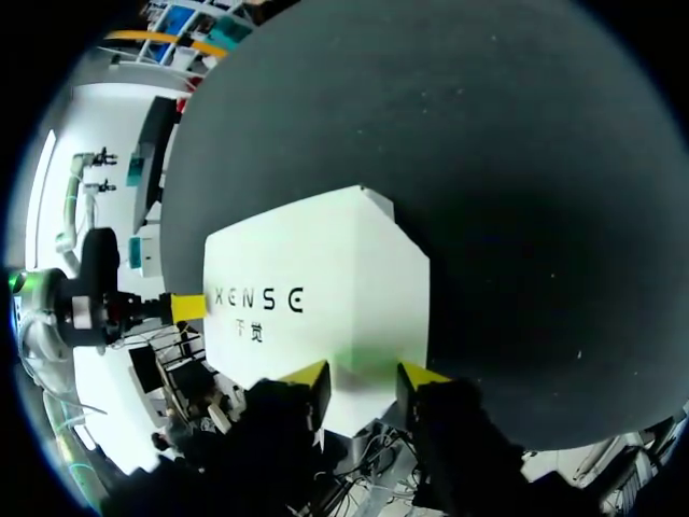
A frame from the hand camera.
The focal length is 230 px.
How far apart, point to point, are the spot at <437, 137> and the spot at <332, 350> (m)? Roughly 0.150m.
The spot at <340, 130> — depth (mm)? Roughly 160mm.
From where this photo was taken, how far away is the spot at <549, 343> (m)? Depth: 0.105m.
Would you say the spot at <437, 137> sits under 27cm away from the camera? Yep.
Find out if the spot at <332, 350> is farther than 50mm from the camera Yep.
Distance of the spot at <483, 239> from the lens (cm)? Maybe 12.3cm.
